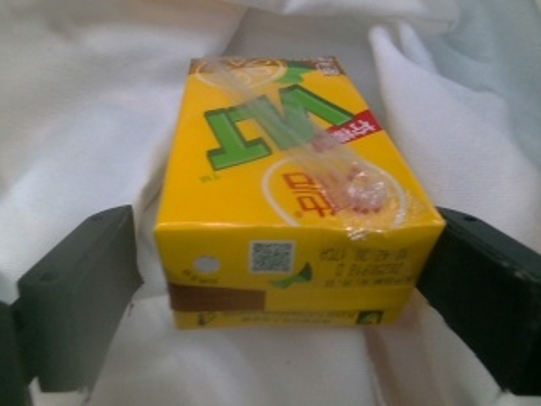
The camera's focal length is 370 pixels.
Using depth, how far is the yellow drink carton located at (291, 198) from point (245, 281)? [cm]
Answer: ~2.0cm
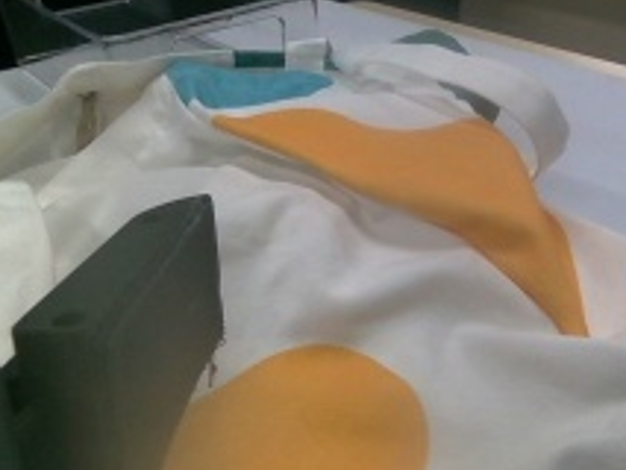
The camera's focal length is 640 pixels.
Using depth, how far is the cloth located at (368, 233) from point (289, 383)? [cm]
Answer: ~6.7cm
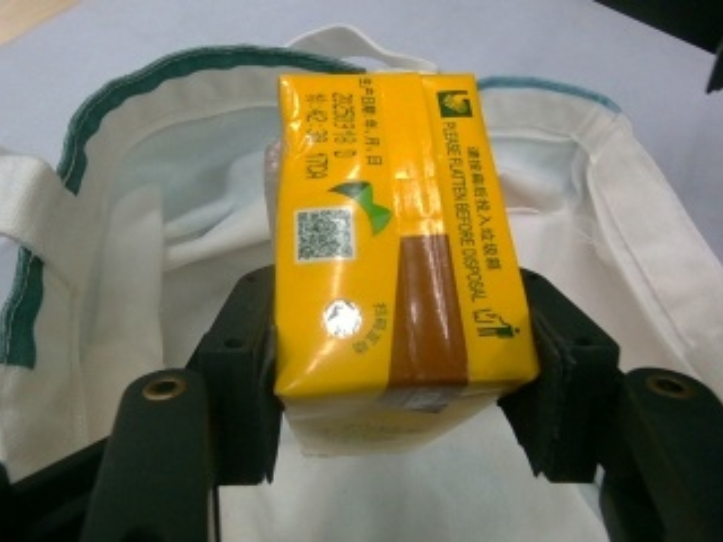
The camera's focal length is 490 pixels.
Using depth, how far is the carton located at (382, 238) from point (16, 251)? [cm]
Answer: ~23.5cm
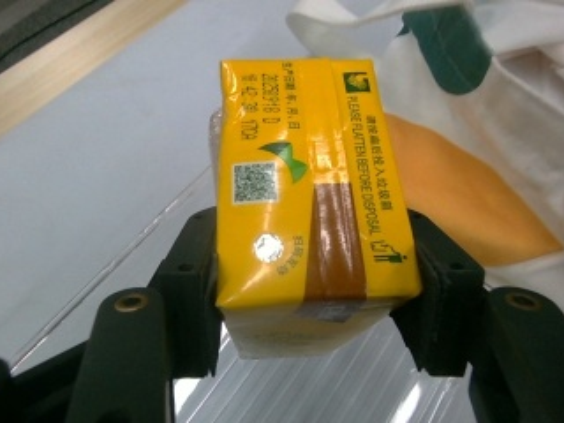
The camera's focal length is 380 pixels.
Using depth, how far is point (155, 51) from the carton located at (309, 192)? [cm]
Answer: ~28.5cm
